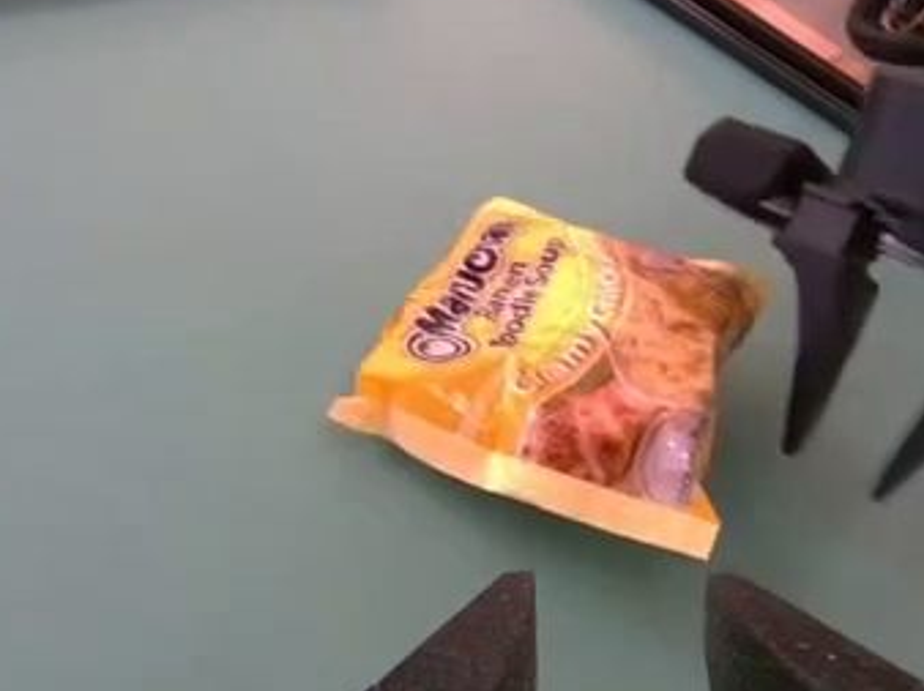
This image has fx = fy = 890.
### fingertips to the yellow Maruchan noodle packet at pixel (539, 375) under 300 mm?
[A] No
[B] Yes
B

